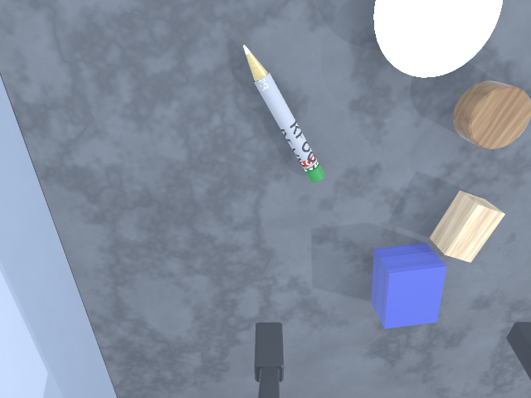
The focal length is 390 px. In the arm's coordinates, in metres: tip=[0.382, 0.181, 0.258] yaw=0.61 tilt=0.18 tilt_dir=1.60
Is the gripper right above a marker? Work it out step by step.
Marker: pixel (284, 118)
Going straight down, the gripper lands at: (287, 126)
Error right in the picture ≈ -0.003 m
Error up in the picture ≈ 0.007 m
Picture right, in the arm's axes = (cos(yaw), sin(yaw)) = (cos(0.61), sin(0.61)) = (0.820, 0.573)
Picture up, in the arm's axes = (-sin(yaw), cos(yaw)) = (-0.573, 0.820)
Move = error right × picture right + error up × picture up = -0.003 × (0.820, 0.573) + 0.007 × (-0.573, 0.820) = (-0.006, 0.004) m
Target = tip + move = (0.382, 0.181) + (-0.006, 0.004) = (0.376, 0.185) m
Length of the move = √((-0.006)² + 0.004²) = 0.007 m
Lined up (within 0.02 m)? 0.007 < 0.02, so yes
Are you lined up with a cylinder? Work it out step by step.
Cylinder: pixel (492, 114)
Going straight down, the gripper lands at: (287, 126)
Error right in the picture ≈ 0.172 m
Error up in the picture ≈ 0.008 m
Picture right, in the arm's axes = (cos(yaw), sin(yaw)) = (cos(0.61), sin(0.61)) = (0.820, 0.573)
Picture up, in the arm's axes = (-sin(yaw), cos(yaw)) = (-0.573, 0.820)
Move = error right × picture right + error up × picture up = 0.172 × (0.820, 0.573) + 0.008 × (-0.573, 0.820) = (0.136, 0.105) m
Target = tip + move = (0.382, 0.181) + (0.136, 0.105) = (0.518, 0.286) m
Length of the move = √(0.136² + 0.105²) = 0.172 m
Lined up (within 0.02 m)? 0.172 ≥ 0.02, so no
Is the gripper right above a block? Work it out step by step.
Block: pixel (406, 284)
Going straight down, the gripper lands at: (287, 126)
Error right in the picture ≈ 0.118 m
Error up in the picture ≈ -0.157 m
Picture right, in the arm's axes = (cos(yaw), sin(yaw)) = (cos(0.61), sin(0.61)) = (0.820, 0.573)
Picture up, in the arm's axes = (-sin(yaw), cos(yaw)) = (-0.573, 0.820)
Move = error right × picture right + error up × picture up = 0.118 × (0.820, 0.573) + (-0.157) × (-0.573, 0.820) = (0.187, -0.061) m
Target = tip + move = (0.382, 0.181) + (0.187, -0.061) = (0.569, 0.120) m
Length of the move = √(0.187² + (-0.061)²) = 0.197 m
Lined up (within 0.02 m)? 0.197 ≥ 0.02, so no
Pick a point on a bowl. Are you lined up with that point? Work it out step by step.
Bowl: pixel (433, 32)
Going straight down, the gripper lands at: (287, 126)
Error right in the picture ≈ 0.120 m
Error up in the picture ≈ 0.071 m
Picture right, in the arm's axes = (cos(yaw), sin(yaw)) = (cos(0.61), sin(0.61)) = (0.820, 0.573)
Picture up, in the arm's axes = (-sin(yaw), cos(yaw)) = (-0.573, 0.820)
Move = error right × picture right + error up × picture up = 0.120 × (0.820, 0.573) + 0.071 × (-0.573, 0.820) = (0.058, 0.127) m
Target = tip + move = (0.382, 0.181) + (0.058, 0.127) = (0.440, 0.308) m
Length of the move = √(0.058² + 0.127²) = 0.140 m
Lined up (within 0.02 m)? 0.140 ≥ 0.02, so no
